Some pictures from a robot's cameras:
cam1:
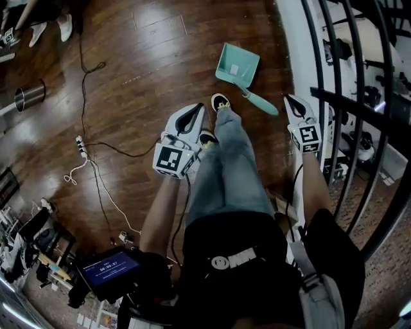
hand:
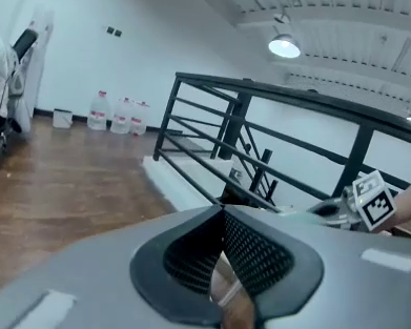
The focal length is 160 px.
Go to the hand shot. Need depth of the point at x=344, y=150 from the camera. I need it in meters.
Approx. 3.56m

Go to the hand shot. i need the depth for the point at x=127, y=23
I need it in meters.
Approx. 1.51m

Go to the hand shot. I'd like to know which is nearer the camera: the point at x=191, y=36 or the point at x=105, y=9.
The point at x=105, y=9

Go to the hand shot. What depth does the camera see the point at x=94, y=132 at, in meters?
Approx. 1.73m

